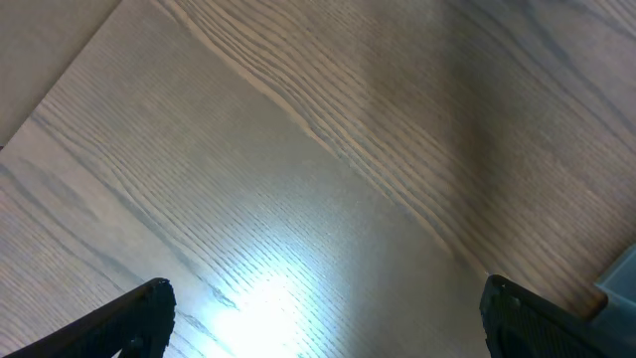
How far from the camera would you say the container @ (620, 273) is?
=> ~31.8 cm.
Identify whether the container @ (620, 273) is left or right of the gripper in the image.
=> Right.
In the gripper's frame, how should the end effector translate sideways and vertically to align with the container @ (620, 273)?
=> 29.8 cm right, 15.2 cm down.
